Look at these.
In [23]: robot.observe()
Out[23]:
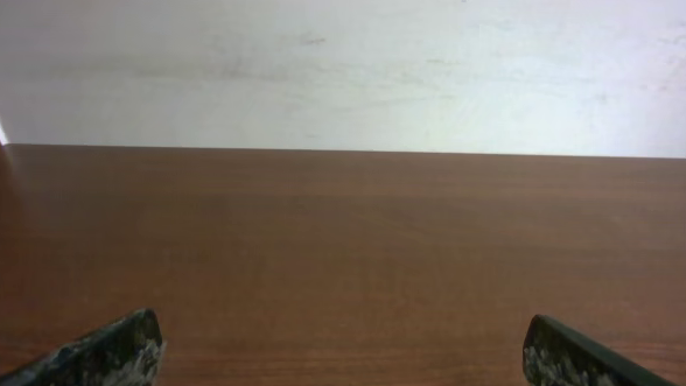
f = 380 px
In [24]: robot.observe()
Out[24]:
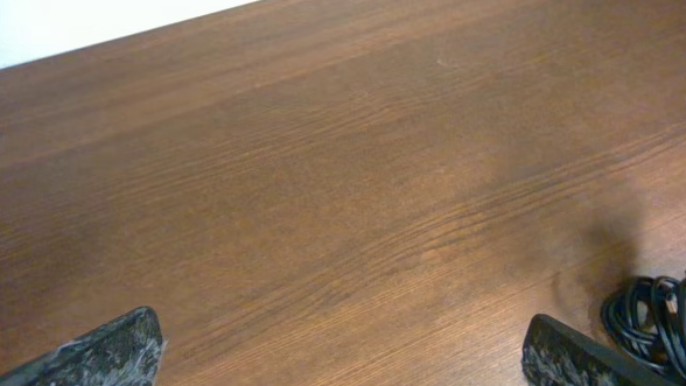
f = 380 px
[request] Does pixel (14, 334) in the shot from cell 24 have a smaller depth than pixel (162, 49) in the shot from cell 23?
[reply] Yes
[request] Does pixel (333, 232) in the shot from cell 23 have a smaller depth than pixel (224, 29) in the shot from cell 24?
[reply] Yes
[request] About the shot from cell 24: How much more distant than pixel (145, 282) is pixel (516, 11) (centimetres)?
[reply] 17.3 cm
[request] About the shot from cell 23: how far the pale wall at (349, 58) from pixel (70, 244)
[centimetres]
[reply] 42.4 cm
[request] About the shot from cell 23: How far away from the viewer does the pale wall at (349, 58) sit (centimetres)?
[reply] 56.3 cm
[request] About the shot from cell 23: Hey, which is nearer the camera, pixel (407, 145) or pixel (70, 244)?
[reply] Pixel (70, 244)
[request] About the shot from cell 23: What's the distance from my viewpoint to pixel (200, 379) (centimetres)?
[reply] 26.9 cm
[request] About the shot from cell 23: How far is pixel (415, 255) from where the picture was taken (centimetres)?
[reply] 39.3 cm
